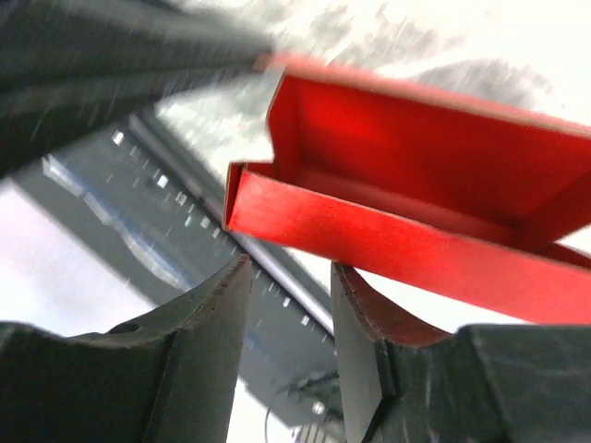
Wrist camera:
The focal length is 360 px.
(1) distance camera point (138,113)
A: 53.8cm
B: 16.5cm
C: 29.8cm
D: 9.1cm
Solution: D
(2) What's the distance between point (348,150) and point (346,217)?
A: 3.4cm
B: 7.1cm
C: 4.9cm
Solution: C
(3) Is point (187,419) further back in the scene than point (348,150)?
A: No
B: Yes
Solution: A
